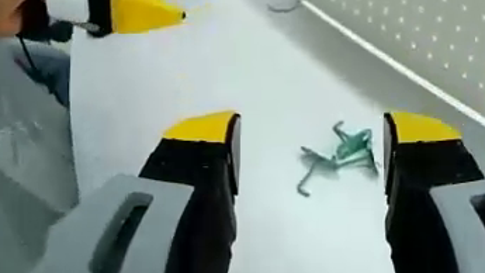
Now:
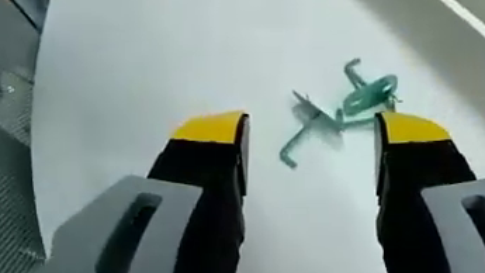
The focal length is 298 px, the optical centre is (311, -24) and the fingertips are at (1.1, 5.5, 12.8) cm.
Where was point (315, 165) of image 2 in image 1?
[320, 196]
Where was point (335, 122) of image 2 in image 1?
[332, 164]
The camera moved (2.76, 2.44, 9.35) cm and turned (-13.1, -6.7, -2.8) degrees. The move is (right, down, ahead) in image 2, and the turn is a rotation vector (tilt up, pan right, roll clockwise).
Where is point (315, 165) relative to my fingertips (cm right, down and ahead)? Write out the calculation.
Same point in image 1: (320, 196)
Lens distortion: too large to triangulate
Depth ~ 16.2 cm
Right of the camera ~ 0.3 cm
Down from the camera ~ 12.0 cm
Offset = (right, down, depth) - fingertips = (0.3, 12.0, 16.2) - (1.1, 5.5, 12.8) = (-0.8, 6.5, 3.4) cm
Between the fingers? no
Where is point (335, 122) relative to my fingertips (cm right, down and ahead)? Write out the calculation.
Same point in image 1: (332, 164)
Lens distortion: too large to triangulate
Depth ~ 18.1 cm
Right of the camera ~ 1.6 cm
Down from the camera ~ 9.7 cm
Offset = (right, down, depth) - fingertips = (1.6, 9.7, 18.1) - (1.1, 5.5, 12.8) = (0.5, 4.2, 5.3) cm
Between the fingers? no
